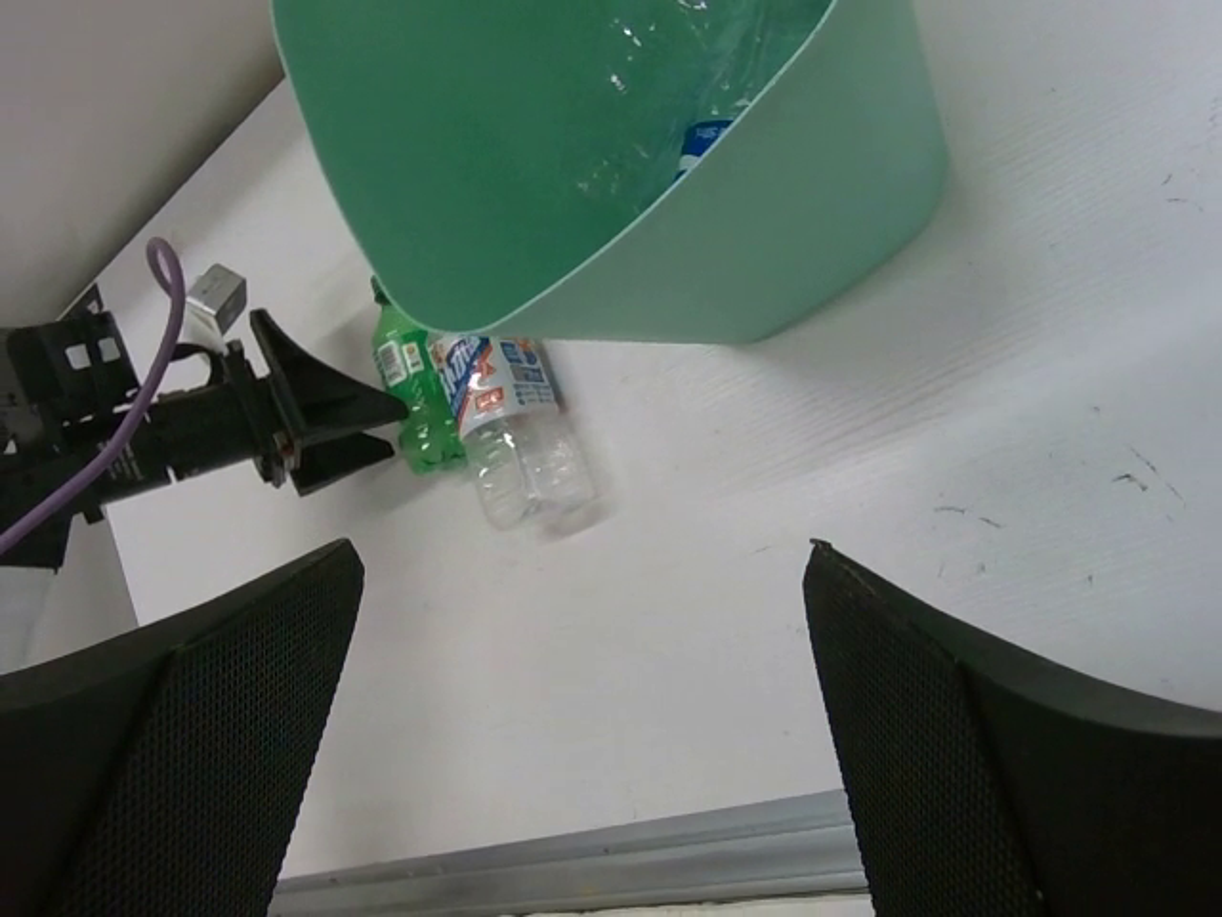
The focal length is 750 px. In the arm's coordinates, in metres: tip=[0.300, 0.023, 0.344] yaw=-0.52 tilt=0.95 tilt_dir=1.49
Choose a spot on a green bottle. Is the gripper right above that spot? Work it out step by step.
Green bottle: at (430, 444)
Going straight down, the gripper lands at: (894, 469)
Gap right in the image ≈ -0.314 m
Gap up in the image ≈ 0.011 m
Image right, in the arm's axes = (cos(yaw), sin(yaw)) = (cos(-0.52), sin(-0.52)) = (0.868, -0.497)
Image up, in the arm's axes = (-sin(yaw), cos(yaw)) = (0.497, 0.868)
Move = gap right · image right + gap up · image up = -0.314 · (0.868, -0.497) + 0.011 · (0.497, 0.868) = (-0.267, 0.166) m
Goal = tip + move = (0.300, 0.023) + (-0.267, 0.166) = (0.033, 0.189) m
Distance to move = √((-0.267)² + 0.166²) = 0.314 m
Lined up (within 0.02 m)? 0.314 ≥ 0.02, so no
